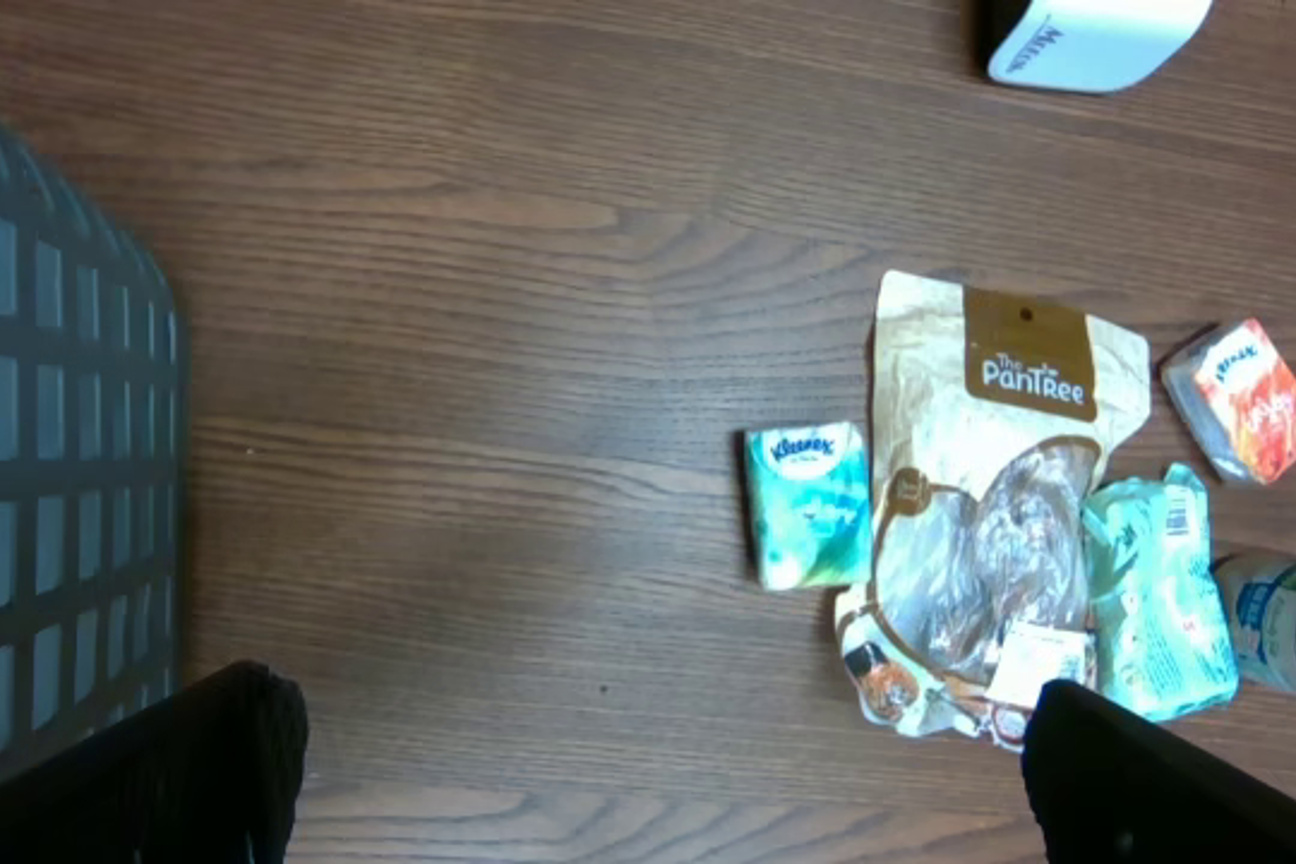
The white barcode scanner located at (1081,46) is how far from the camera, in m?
~0.381 metres
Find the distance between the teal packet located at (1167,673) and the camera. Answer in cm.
~38.6 centimetres
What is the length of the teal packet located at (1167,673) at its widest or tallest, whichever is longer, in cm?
~11.9 centimetres
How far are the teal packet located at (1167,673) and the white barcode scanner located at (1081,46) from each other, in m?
~0.314 metres
